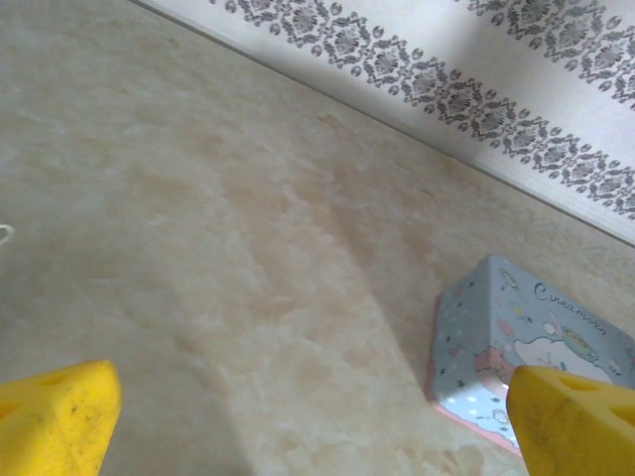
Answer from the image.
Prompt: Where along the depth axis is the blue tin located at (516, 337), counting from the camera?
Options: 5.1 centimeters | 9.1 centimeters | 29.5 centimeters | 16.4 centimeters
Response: 29.5 centimeters

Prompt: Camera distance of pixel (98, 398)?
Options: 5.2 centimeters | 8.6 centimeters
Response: 8.6 centimeters

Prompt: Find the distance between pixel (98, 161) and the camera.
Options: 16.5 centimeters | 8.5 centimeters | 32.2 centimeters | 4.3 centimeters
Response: 32.2 centimeters

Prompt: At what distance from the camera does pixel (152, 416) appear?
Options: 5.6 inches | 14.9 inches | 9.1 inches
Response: 9.1 inches

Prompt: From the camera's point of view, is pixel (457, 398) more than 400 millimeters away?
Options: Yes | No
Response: No

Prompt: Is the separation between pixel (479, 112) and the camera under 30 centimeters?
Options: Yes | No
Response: No

